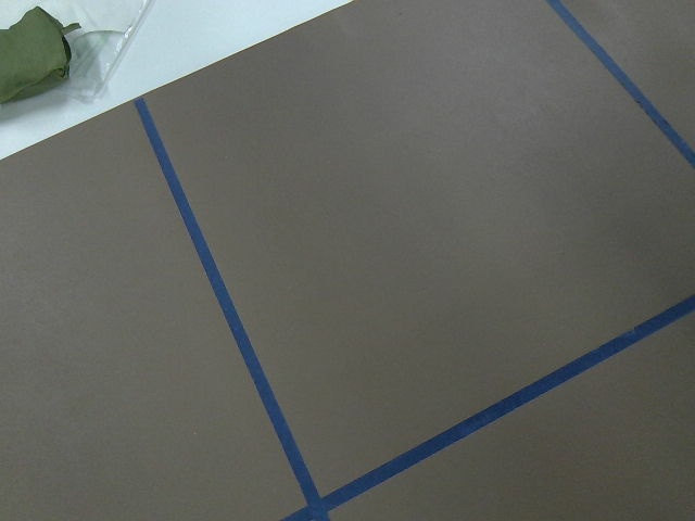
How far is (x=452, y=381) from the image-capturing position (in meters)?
0.374

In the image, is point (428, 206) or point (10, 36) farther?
point (10, 36)

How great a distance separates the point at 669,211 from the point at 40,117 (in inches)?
25.31

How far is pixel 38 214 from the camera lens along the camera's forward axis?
445mm

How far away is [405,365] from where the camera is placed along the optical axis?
1.249 feet

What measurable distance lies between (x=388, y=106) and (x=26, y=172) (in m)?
0.335

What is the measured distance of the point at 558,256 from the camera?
1.314ft

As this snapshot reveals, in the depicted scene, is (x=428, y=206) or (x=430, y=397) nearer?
(x=430, y=397)

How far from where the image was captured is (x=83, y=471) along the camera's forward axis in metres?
0.370

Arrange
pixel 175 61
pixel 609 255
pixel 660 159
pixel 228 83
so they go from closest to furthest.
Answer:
pixel 609 255, pixel 660 159, pixel 228 83, pixel 175 61

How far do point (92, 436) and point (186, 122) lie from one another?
0.279 meters

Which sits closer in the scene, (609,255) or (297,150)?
(609,255)

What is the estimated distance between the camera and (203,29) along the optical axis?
1.889ft

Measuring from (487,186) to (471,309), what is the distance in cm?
10.9

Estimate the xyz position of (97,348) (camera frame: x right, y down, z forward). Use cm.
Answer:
(-19.9, 6.8, 40.1)

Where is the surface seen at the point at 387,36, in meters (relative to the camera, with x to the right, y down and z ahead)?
(0.038, -0.218, 0.485)

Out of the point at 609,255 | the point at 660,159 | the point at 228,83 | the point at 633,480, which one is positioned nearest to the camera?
the point at 633,480

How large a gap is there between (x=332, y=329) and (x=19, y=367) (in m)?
0.252

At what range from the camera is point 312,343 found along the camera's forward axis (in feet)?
1.283

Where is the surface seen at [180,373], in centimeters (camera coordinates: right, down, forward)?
(-12.9, 8.5, 39.0)

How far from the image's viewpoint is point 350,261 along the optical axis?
411 millimetres

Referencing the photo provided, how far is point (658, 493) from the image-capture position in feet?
1.113

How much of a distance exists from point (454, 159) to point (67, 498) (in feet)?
1.314
